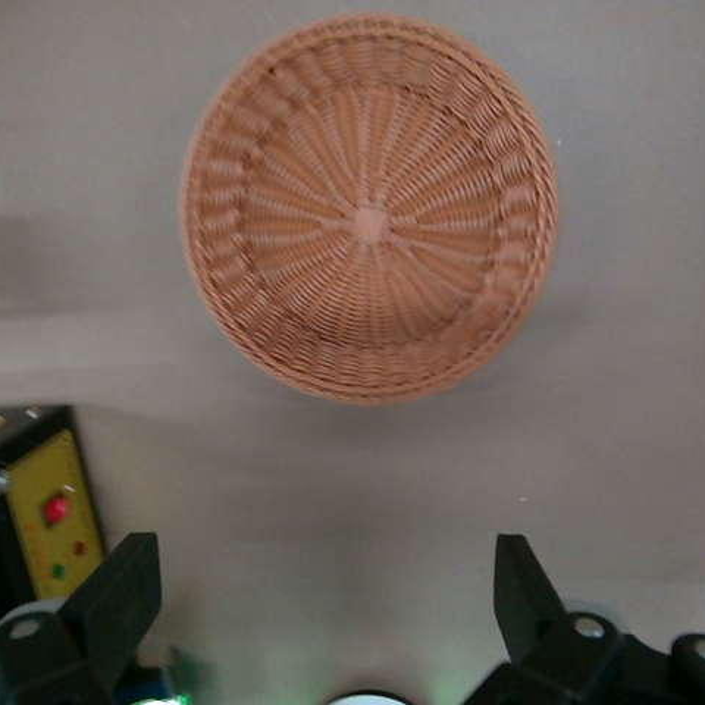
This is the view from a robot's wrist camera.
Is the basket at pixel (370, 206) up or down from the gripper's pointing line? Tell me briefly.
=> It's up in the gripper's frame.
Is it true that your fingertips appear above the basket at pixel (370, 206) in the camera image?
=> No.
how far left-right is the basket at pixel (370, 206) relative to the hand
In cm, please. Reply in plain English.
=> 1.1cm to the right to line up with the basket at pixel (370, 206).
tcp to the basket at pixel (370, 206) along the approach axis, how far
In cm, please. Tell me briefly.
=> 34.3cm more.
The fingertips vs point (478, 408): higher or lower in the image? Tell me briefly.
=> The fingertips are lower in the image.
